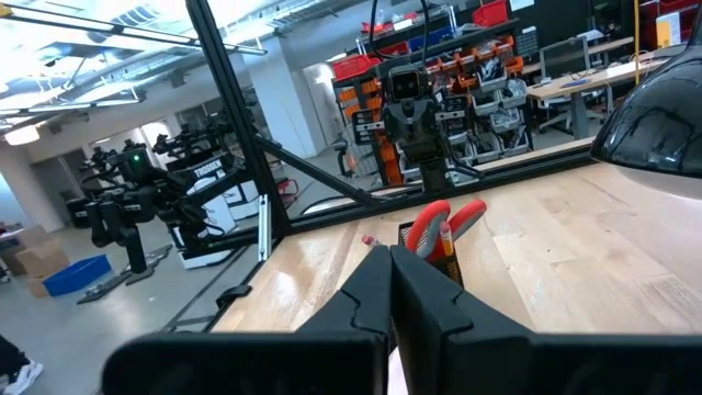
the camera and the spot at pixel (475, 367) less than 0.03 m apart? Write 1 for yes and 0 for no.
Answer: 0
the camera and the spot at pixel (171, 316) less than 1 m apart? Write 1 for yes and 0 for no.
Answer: 0
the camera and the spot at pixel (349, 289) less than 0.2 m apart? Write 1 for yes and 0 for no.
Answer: 1
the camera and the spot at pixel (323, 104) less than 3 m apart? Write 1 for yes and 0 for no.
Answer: 0
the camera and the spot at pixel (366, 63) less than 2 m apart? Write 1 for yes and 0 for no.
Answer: 0
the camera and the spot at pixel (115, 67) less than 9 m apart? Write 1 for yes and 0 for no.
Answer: 1
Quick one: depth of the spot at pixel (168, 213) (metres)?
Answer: 0.83 m
